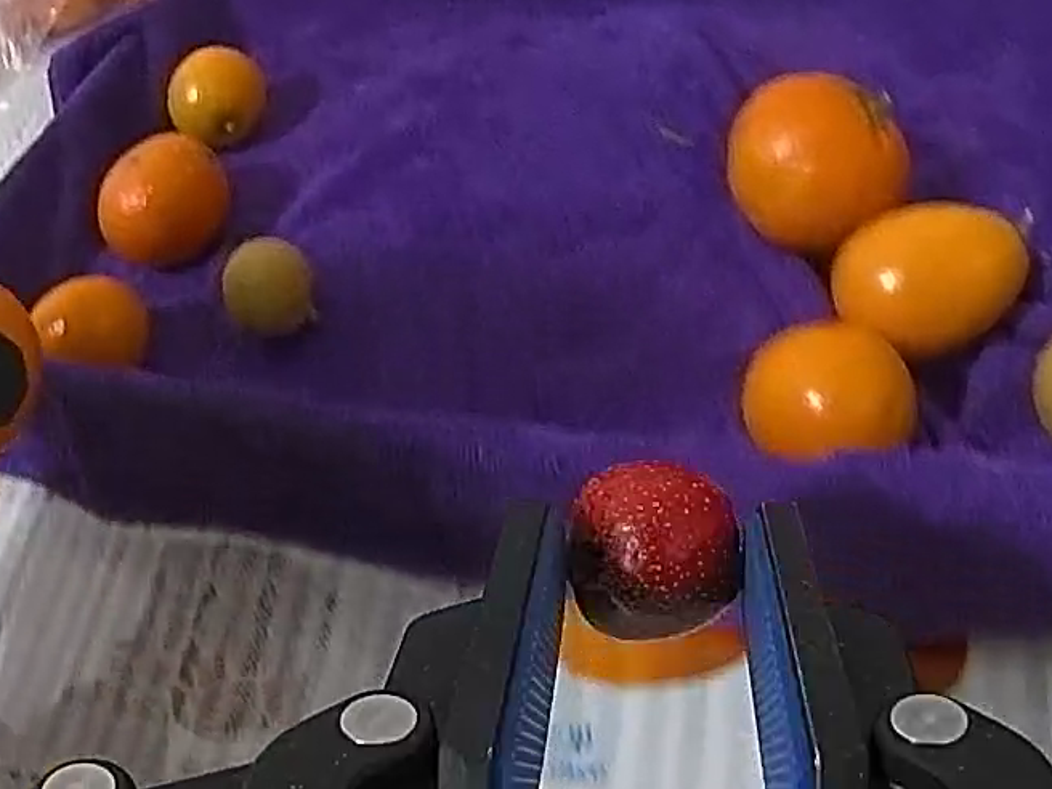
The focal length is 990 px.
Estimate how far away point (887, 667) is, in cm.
8.8
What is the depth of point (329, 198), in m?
0.278
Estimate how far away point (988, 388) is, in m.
0.197
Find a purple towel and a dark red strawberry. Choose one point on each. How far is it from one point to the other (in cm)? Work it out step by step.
Purple towel: pixel (486, 148), depth ≈ 28.2 cm
Dark red strawberry: pixel (655, 531), depth ≈ 11.6 cm
Difference across the image ≈ 8.4 cm
Depth difference = 28.2 - 11.6 = 16.6 cm
Straight-line distance = sqrt(difference across the image^2 + depth difference^2) = sqrt(8.4^2 + 16.6^2) = 18.6 cm
